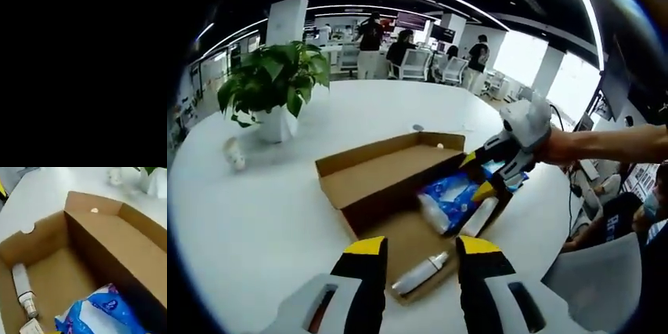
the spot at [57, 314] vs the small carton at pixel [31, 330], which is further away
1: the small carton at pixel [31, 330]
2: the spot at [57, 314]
2

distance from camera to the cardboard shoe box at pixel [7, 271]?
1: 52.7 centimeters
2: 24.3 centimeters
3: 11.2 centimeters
2

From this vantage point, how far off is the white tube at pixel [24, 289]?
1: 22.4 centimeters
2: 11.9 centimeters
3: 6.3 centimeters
1

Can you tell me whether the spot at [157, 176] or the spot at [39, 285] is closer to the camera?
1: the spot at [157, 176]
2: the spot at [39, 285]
2

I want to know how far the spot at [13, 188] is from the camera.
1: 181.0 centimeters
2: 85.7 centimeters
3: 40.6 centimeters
2

